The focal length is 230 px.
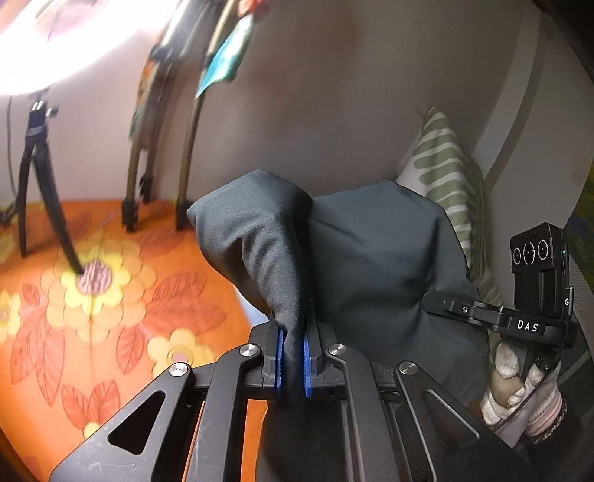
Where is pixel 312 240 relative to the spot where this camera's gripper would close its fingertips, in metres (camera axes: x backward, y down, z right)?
(-0.029, -0.037, 0.012)

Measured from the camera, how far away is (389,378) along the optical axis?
2.56 inches

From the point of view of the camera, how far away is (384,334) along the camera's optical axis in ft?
0.437

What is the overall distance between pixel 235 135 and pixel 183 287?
233 mm

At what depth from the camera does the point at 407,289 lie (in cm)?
15.2

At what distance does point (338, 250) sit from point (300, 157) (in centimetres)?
28.6

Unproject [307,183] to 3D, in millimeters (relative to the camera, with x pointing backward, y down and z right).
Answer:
(-440, -120, 25)

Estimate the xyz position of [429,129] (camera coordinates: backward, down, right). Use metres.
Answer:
(-0.438, -0.281, 0.333)

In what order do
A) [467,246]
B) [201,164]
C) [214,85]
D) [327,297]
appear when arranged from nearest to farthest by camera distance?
[327,297] → [214,85] → [201,164] → [467,246]

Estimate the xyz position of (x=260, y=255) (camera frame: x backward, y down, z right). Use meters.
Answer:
(-0.112, 0.006, -0.017)

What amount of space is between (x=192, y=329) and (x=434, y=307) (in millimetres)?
220

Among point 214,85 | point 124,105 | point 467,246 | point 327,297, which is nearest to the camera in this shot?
point 327,297

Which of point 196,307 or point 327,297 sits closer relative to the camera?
point 327,297

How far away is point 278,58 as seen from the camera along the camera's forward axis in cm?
25.0

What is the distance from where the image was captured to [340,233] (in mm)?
165

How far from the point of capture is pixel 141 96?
0.170m

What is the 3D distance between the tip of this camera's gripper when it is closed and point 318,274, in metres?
0.027

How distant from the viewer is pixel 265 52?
23.9 cm

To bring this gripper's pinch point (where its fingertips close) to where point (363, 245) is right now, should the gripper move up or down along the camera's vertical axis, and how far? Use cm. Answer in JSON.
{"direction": "up", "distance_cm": 3.4}

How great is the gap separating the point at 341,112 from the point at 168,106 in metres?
0.291

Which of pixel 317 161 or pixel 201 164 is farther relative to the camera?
pixel 317 161

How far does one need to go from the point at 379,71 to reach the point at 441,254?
0.370m

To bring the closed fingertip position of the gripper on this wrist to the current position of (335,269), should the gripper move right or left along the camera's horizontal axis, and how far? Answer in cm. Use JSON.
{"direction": "right", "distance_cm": 2.7}

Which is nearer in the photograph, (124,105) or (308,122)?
(124,105)

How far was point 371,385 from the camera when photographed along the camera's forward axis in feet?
0.189

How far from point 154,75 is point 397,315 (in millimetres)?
317

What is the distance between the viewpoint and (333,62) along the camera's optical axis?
0.282m
